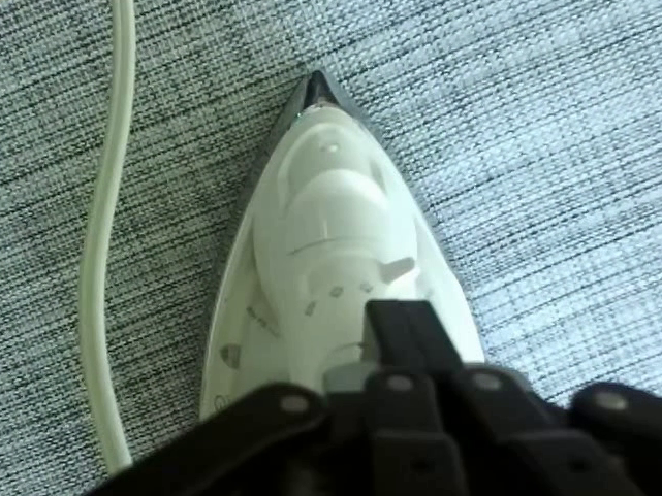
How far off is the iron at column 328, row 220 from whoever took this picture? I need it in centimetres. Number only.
23.6
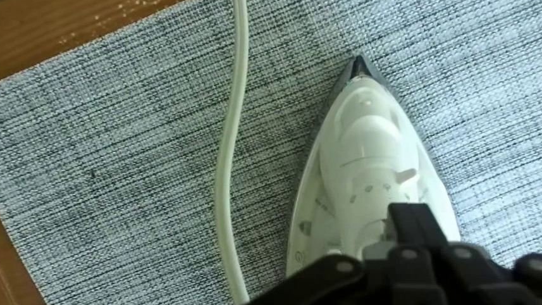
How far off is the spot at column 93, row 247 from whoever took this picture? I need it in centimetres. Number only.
32.7
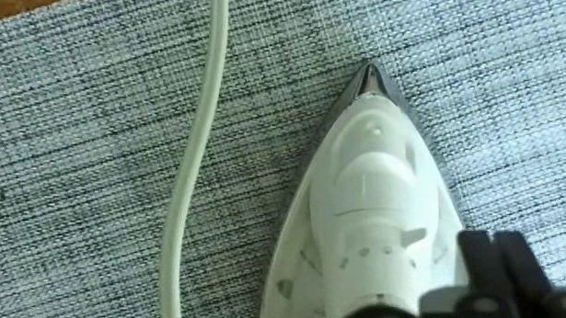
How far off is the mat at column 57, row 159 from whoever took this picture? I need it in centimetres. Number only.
34.1
